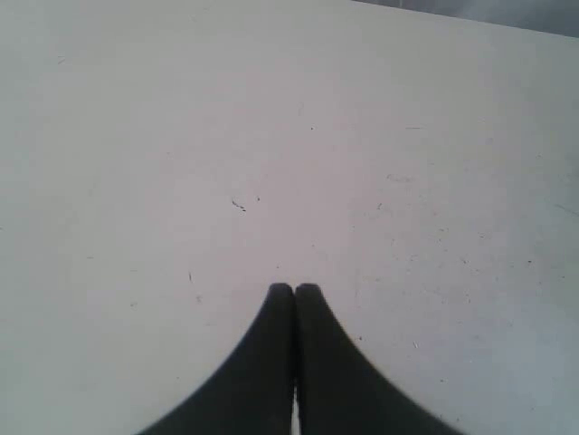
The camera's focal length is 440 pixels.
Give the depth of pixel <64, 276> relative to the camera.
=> Roughly 26.9 cm.
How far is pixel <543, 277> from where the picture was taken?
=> Roughly 32.0 cm.
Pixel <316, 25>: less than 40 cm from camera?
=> No.
